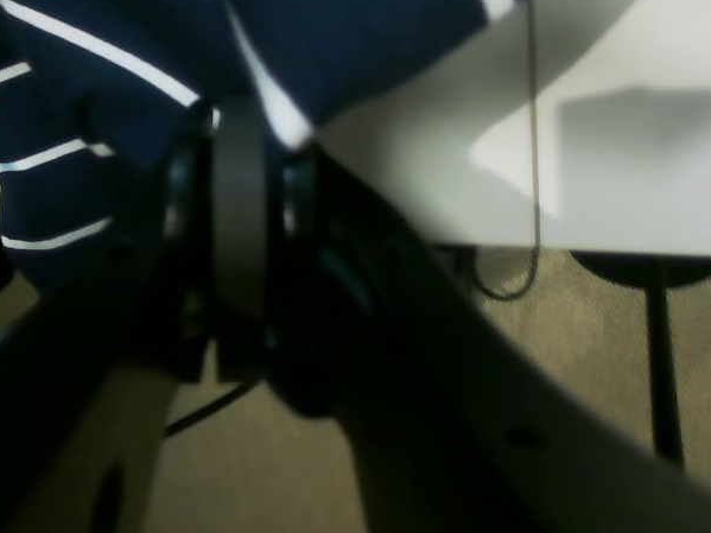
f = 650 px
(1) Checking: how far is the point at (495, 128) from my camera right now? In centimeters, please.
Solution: Somewhere near 15.7 centimeters.
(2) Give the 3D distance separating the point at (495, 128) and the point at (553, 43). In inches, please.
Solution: Somewhere around 0.9 inches.
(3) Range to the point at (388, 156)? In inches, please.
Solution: Looks like 6.6 inches.
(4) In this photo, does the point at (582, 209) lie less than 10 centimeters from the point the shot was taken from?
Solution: no
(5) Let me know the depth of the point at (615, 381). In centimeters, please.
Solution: 103.5 centimeters.
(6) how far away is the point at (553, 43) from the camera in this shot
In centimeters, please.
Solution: Somewhere near 14.4 centimeters.
